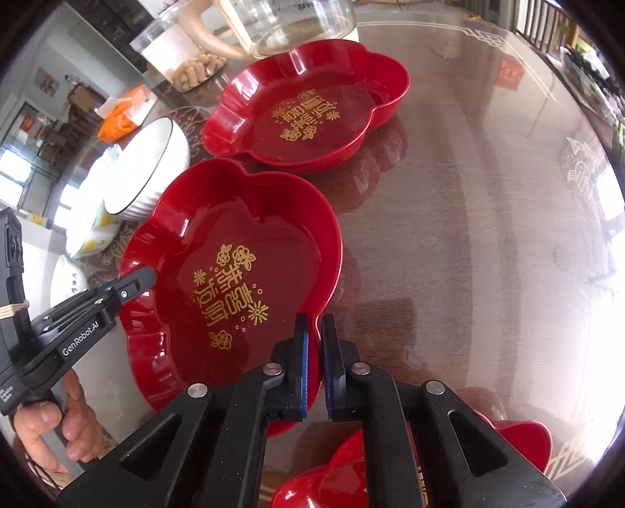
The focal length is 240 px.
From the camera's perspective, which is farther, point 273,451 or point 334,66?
point 334,66

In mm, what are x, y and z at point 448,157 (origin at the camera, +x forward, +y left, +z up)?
(154, -108, 79)

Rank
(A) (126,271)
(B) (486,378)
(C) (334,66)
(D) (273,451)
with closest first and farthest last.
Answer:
1. (B) (486,378)
2. (D) (273,451)
3. (A) (126,271)
4. (C) (334,66)

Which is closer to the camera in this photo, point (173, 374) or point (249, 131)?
point (173, 374)

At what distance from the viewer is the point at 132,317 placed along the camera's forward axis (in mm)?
148

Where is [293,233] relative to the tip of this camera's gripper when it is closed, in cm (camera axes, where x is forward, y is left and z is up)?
(2.9, 1.1, 5.3)

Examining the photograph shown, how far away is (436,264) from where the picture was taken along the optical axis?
14.1 cm

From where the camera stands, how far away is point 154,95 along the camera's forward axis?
0.34m

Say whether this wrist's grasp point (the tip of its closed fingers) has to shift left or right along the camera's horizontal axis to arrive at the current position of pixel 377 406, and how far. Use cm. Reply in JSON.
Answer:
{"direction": "right", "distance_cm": 1.8}

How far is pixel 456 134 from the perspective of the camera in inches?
6.11

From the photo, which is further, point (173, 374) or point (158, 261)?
point (158, 261)

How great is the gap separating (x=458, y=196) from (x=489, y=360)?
0.12 metres

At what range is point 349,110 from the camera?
0.18 metres

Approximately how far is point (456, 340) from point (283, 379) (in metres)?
0.11

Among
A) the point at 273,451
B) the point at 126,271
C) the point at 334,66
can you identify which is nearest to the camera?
the point at 273,451

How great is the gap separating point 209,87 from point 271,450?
0.45 m

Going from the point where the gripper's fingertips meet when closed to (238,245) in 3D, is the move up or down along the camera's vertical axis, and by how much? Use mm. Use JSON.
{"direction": "up", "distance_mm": 46}

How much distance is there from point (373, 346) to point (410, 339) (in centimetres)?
2.4

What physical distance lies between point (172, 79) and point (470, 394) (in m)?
0.54

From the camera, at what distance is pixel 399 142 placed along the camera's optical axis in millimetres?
169

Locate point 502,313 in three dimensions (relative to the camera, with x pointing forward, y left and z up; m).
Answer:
(0.118, -0.127, -0.036)

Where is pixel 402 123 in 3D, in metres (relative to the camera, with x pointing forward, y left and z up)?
(0.172, -0.079, 0.115)

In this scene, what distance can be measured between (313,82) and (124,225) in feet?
0.97

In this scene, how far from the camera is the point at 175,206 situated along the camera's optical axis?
0.544 ft

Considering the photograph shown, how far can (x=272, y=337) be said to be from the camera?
0.473ft

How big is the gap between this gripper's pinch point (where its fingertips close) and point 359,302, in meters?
0.04

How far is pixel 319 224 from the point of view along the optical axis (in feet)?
0.44
